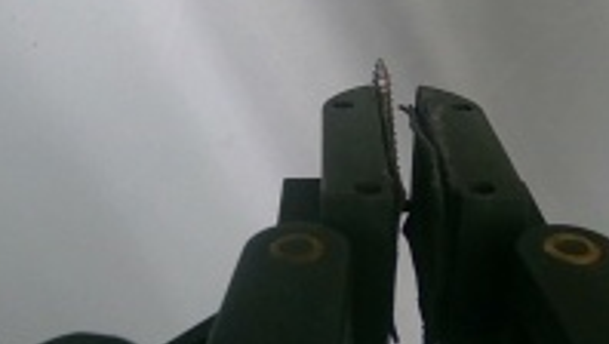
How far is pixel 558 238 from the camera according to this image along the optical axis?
7.5 centimetres

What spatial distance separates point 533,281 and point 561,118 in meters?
0.157

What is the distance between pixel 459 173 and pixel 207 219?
144 millimetres

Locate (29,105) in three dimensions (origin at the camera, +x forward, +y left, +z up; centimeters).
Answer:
(21.0, 8.4, 2.1)

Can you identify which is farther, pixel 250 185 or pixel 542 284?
pixel 250 185

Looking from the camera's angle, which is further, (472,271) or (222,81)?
(222,81)

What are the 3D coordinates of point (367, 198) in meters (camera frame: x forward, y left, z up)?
(0.081, -0.008, -0.003)

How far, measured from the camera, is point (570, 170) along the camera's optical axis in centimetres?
21.5

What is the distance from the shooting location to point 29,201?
0.217 meters

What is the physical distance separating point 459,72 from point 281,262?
0.151 metres

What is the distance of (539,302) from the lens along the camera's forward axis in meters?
0.067

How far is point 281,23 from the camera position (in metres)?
0.204

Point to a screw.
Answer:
(386, 121)

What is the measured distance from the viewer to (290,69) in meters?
0.207

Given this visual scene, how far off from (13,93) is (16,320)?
74mm

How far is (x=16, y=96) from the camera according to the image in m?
0.209

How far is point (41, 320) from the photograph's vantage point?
225 mm
